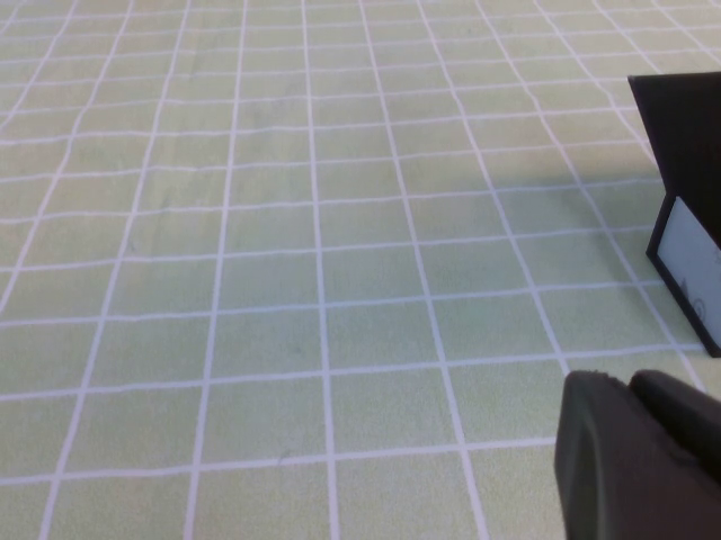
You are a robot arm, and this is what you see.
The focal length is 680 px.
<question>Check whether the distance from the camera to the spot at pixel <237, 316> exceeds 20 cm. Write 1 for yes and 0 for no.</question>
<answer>1</answer>
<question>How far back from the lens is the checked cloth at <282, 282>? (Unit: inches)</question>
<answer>13.0 in</answer>
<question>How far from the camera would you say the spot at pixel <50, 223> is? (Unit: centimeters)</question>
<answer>36.9 cm</answer>
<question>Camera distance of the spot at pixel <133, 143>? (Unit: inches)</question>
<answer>16.9 in</answer>
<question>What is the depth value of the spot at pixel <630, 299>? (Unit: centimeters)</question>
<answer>31.6 cm</answer>
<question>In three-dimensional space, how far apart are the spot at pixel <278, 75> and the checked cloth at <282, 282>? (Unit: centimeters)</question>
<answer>22.6 cm</answer>
